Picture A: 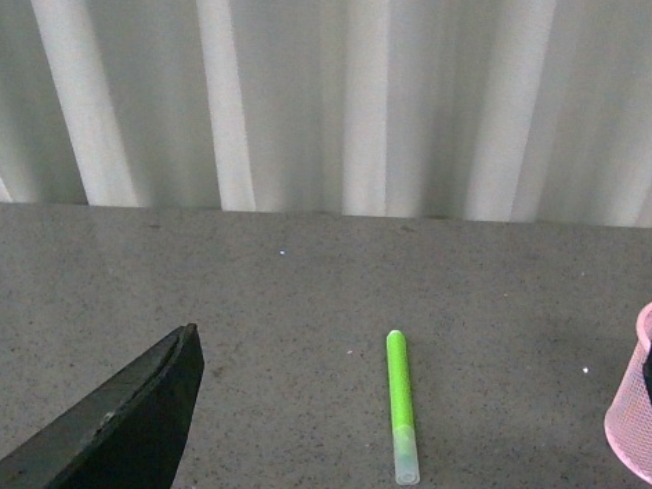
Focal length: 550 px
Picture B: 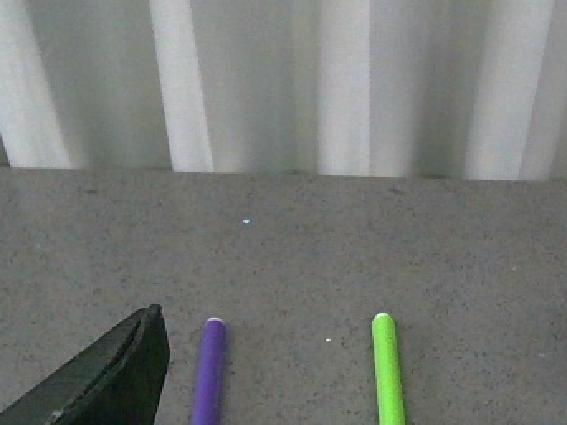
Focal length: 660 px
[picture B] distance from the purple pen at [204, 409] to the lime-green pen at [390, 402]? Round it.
11 centimetres
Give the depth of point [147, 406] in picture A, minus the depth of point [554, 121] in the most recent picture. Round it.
-52 centimetres
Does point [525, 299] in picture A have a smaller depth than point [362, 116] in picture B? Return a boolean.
true
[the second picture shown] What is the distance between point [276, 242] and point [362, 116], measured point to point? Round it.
15 centimetres
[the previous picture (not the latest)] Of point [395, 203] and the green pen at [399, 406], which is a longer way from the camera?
point [395, 203]
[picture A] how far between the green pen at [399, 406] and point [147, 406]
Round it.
35 centimetres
